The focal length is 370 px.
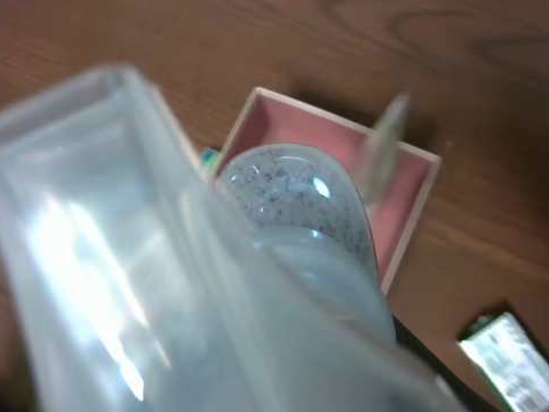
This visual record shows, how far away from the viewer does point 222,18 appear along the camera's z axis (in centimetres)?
50.2

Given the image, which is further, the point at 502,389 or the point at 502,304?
the point at 502,304

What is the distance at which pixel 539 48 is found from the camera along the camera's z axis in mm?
435

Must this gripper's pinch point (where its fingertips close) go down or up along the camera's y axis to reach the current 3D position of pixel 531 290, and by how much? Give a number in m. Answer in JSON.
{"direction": "down", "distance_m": 0.055}

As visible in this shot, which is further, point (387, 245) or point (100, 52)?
point (100, 52)

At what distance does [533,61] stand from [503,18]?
6.5cm

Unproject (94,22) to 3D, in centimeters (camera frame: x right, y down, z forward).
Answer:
(-25.9, -26.4, 53.1)

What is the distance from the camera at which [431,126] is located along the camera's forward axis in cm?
43.6

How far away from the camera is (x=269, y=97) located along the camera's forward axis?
0.38m

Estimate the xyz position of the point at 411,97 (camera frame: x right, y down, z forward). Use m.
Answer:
(0.166, -0.131, 0.446)

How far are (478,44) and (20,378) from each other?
690mm

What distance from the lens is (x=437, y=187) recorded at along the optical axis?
0.42 metres

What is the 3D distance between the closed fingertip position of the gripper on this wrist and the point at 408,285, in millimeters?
351

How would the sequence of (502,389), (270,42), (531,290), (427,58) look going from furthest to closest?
(270,42) > (427,58) > (531,290) > (502,389)

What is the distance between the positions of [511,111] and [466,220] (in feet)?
0.46

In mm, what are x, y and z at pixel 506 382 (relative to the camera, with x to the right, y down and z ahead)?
(225, 172, 355)

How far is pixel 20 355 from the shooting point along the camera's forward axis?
1.491ft

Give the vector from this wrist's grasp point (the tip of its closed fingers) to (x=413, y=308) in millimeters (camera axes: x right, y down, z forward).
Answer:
(151, 78, 309)

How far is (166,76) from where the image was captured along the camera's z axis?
1.633 ft

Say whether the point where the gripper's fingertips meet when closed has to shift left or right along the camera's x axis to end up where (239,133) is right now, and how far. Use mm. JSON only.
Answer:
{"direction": "left", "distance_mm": 36}

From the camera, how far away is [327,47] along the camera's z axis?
0.47m

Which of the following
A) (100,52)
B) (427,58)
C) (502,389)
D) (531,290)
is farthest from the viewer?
(100,52)

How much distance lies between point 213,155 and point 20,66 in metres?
0.33

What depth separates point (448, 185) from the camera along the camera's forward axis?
0.42m

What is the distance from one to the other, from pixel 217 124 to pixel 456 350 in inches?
14.96

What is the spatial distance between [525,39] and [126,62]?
20.17 inches

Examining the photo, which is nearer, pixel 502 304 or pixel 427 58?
pixel 502 304
